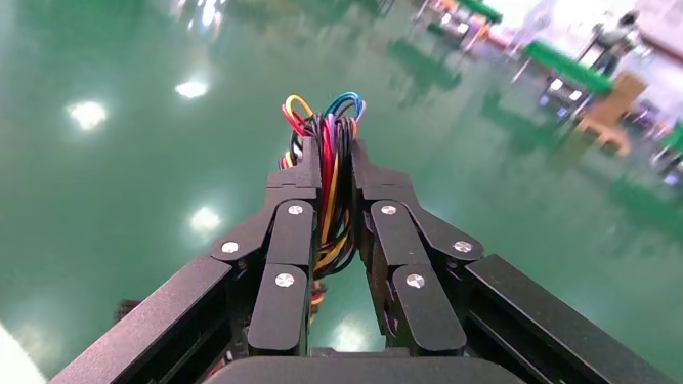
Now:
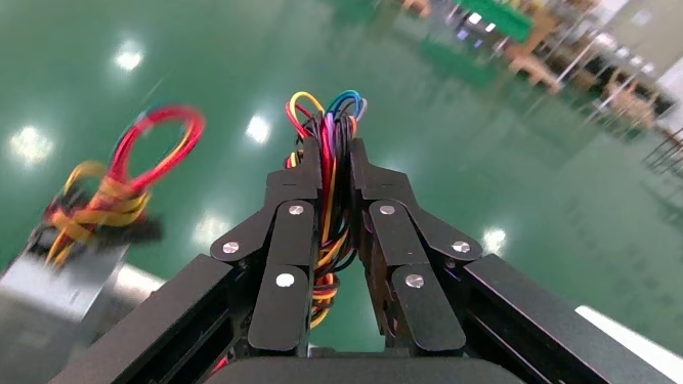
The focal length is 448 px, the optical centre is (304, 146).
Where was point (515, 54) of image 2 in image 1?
out of view
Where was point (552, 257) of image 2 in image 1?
out of view
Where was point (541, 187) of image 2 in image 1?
out of view
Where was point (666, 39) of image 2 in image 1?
out of view
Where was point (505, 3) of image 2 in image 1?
out of view
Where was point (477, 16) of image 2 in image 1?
out of view
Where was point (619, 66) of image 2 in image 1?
out of view
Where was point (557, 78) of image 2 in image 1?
out of view
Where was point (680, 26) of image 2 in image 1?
out of view
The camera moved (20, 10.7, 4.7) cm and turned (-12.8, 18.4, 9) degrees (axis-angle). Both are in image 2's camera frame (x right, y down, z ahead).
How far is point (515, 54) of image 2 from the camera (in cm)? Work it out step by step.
Same point in image 1: out of view, so can't triangulate
Depth by eye ≈ 531.0 cm
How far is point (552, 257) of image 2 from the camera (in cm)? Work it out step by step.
Same point in image 1: out of view, so can't triangulate
Depth by eye ≈ 268.9 cm
